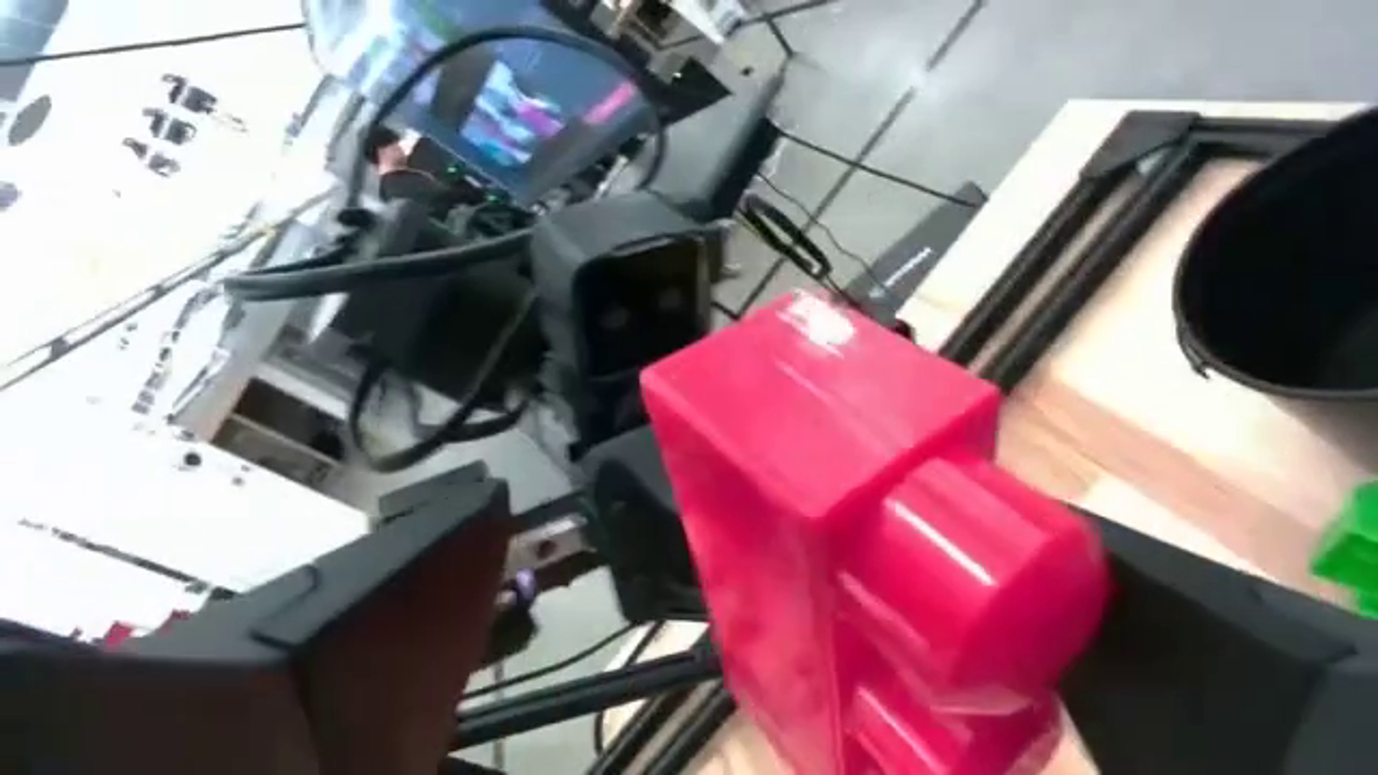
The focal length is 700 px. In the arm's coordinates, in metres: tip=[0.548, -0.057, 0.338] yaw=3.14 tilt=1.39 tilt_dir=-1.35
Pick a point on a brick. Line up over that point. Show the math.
Brick: pixel (838, 496)
Going straight down, the gripper lands at: (757, 509)
Offset right in the image: about 0.024 m
Offset up in the image: about -0.024 m
Image right, in the arm's axes = (cos(yaw), sin(yaw)) = (cos(3.14), sin(3.14)) = (-1.000, 0.002)
Image up, in the arm's axes = (-sin(yaw), cos(yaw)) = (-0.002, -1.000)
Move = offset right * image right + offset up * image up = 0.024 * (-1.000, 0.002) + (-0.024) * (-0.002, -1.000) = (-0.024, 0.024) m
Target = tip + move = (0.548, -0.057) + (-0.024, 0.024) = (0.524, -0.033) m
Distance to move = sqrt((-0.024)^2 + 0.024^2) = 0.034 m
Lined up before the move (within 0.02 m)? 0.034 >= 0.02, so no
